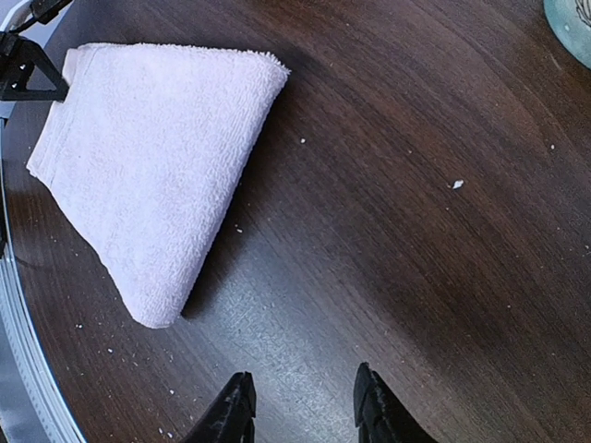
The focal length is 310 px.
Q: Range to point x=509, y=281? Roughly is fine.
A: 12 cm
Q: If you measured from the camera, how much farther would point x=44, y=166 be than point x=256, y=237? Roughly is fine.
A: 9 cm
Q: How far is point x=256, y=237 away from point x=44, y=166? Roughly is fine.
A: 28 cm
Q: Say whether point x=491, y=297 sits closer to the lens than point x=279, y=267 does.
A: yes
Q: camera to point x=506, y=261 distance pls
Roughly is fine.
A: 12 cm
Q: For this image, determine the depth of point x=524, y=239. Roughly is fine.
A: 11 cm
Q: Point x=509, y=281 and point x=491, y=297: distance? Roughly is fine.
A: 1 cm
